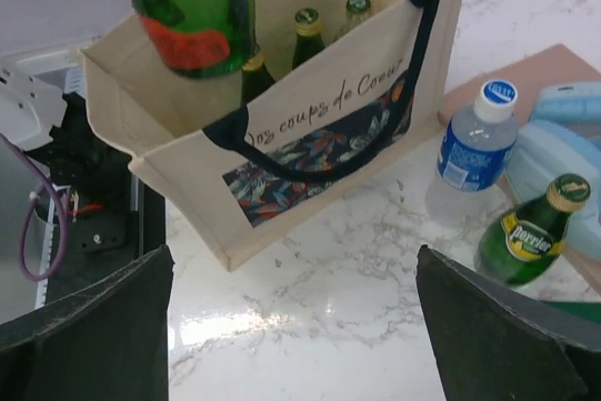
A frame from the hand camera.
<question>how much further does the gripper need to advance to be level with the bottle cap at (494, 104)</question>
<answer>Approximately 20.2 cm</answer>
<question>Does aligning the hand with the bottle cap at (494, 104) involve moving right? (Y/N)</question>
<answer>Y</answer>
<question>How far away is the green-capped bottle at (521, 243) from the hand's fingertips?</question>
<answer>Approximately 31.1 cm</answer>
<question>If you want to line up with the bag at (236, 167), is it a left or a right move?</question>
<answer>Left</answer>
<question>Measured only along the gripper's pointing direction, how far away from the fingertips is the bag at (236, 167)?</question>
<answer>Approximately 21.1 cm</answer>
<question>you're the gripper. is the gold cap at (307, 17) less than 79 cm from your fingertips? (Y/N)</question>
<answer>Y</answer>
